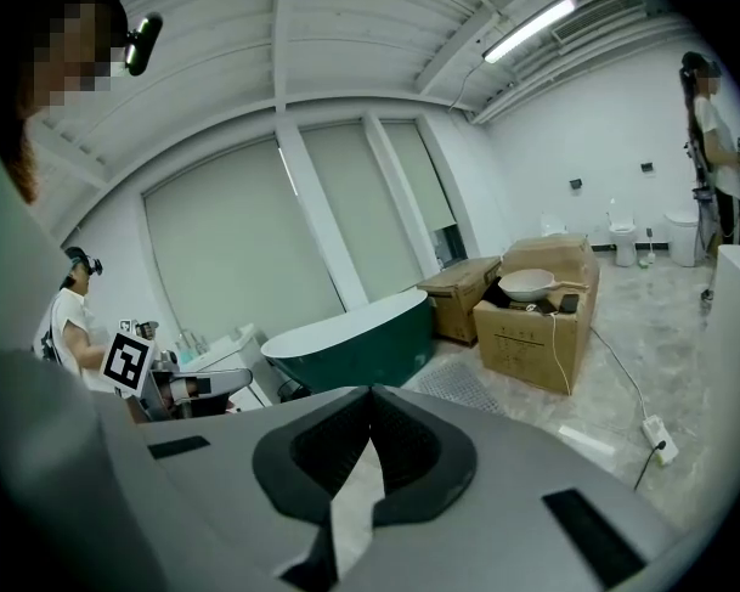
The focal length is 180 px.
Seen from the camera, of pixel (354,238) and pixel (453,182) the further one is pixel (453,182).
From the viewpoint of this photo, pixel (247,184) is 1.36 meters away.
Depth-wise, of pixel (264,353) and pixel (310,292), the nearer is pixel (264,353).
Depth-wise, of pixel (382,314) and pixel (448,384), the nearer is pixel (448,384).
The segment joining pixel (448,384) and pixel (453,182) has a length of 2.24 meters.
The Euclidean distance from pixel (310,292) to pixel (354,238) measures 0.65 meters.
